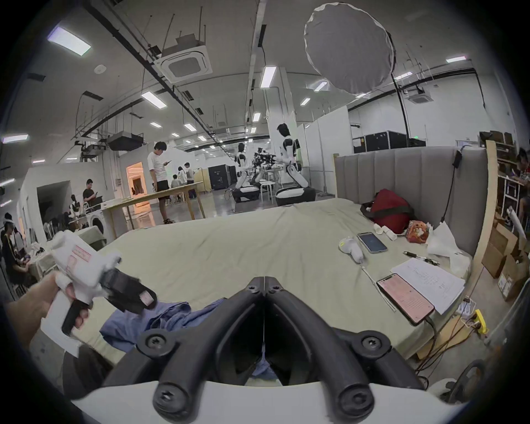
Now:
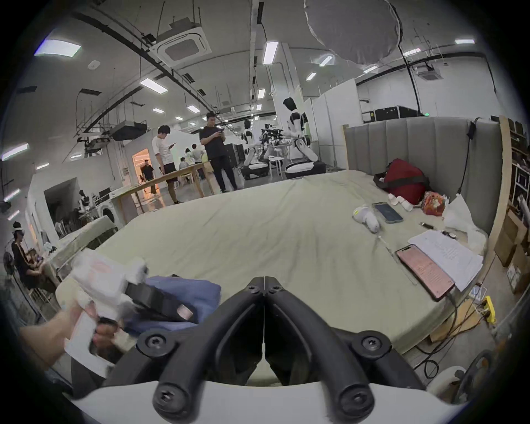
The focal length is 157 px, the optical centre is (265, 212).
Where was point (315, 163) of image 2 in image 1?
[305, 188]
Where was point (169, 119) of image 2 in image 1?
[165, 134]
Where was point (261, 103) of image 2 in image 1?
[255, 126]
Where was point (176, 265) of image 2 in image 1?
[168, 288]
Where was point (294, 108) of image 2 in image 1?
[287, 134]
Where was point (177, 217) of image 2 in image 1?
[169, 238]
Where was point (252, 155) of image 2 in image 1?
[244, 178]
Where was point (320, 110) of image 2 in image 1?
[312, 136]
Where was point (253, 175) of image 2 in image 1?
[244, 198]
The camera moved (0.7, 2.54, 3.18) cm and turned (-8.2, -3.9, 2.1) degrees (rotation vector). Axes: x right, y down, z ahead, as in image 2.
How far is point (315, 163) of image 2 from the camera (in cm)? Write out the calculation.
Match in image 1: (305, 188)
Lens distortion: small
Without the rotation = (305, 188) rotated by (8.2, 3.9, -2.1) degrees = (317, 162)
Shift in x = 317 − 315 = 2 px, too small to triangulate
Depth by eye ≈ 247.2 cm
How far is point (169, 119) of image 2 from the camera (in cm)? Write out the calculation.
Match in image 1: (165, 134)
Lens distortion: too large to triangulate
Depth by eye ≈ 609.1 cm
